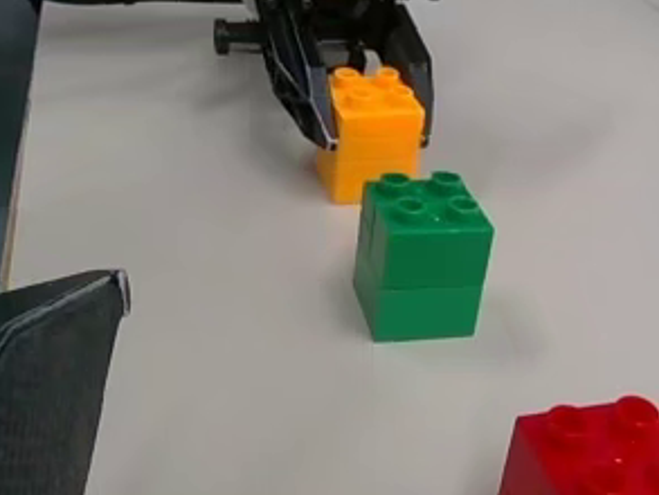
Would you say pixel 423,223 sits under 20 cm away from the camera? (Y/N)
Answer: N.
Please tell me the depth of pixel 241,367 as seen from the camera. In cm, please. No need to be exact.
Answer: Approximately 24 cm.
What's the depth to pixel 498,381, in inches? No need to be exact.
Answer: Approximately 10 in.
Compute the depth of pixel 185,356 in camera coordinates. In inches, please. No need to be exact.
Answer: Approximately 10 in.
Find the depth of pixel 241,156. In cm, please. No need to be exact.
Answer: Approximately 35 cm.
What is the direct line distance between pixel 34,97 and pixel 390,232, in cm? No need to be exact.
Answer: Approximately 20 cm.
